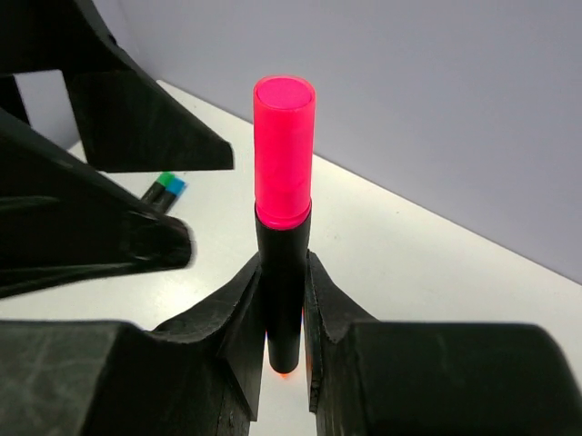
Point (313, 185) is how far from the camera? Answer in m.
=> 0.70
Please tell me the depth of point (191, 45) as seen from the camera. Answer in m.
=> 0.70
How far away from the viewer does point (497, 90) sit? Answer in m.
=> 0.44
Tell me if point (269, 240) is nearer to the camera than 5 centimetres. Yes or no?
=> No
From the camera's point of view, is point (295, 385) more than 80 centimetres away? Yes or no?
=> No
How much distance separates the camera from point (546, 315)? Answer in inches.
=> 23
